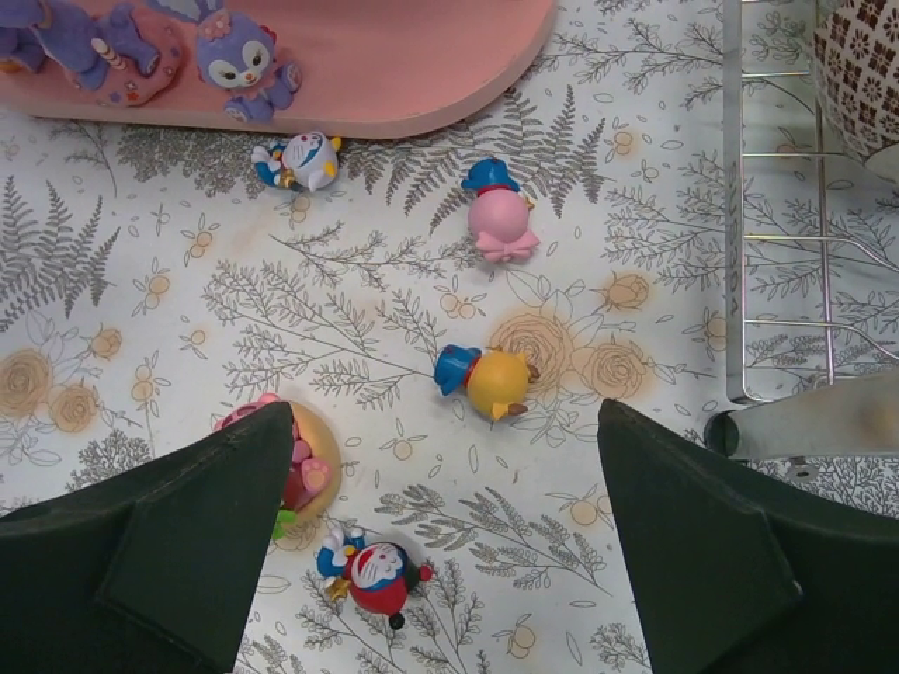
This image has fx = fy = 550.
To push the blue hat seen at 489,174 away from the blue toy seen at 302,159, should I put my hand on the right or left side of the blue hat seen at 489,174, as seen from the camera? left
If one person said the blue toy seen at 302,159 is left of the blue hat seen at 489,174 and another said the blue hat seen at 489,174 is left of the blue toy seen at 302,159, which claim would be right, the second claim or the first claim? the first claim
